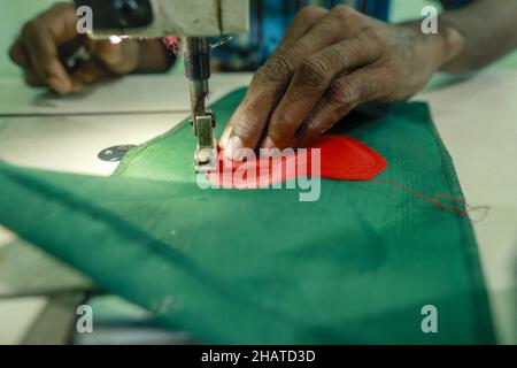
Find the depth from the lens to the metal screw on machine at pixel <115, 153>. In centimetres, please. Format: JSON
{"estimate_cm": 50.2}
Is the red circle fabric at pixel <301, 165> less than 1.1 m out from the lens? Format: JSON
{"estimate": true}
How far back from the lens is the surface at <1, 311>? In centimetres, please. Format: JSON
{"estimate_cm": 36.5}
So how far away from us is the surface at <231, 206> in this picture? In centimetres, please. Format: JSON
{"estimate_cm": 42.2}
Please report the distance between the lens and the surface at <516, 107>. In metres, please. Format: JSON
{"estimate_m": 0.578}
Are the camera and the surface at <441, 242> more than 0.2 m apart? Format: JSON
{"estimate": true}
